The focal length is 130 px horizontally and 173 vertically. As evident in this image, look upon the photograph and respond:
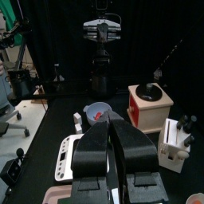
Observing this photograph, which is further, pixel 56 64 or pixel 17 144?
pixel 17 144

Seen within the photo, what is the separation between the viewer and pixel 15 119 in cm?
198.3

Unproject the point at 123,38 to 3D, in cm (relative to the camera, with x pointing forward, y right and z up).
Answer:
(81.6, 13.9, 30.8)

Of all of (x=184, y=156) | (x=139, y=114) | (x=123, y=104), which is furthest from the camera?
(x=123, y=104)

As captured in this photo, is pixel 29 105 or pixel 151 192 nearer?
pixel 151 192

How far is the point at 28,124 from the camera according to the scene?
1887 millimetres

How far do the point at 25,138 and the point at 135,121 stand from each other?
5.621 feet

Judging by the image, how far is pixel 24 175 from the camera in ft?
1.42

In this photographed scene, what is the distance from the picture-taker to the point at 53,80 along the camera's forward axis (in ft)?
3.13

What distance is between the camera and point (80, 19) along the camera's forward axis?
79.1 cm

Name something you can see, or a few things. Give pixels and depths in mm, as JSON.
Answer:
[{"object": "stove", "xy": [68, 155], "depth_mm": 451}]

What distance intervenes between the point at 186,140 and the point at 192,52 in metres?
0.41

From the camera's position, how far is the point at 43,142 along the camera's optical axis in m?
0.54

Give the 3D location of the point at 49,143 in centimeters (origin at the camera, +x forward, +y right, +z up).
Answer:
(53.6, -22.8, -13.5)

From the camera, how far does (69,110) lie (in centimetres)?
71.1

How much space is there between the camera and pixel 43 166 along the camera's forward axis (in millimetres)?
457

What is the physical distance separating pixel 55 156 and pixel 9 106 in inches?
60.08

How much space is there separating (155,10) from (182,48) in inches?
9.57
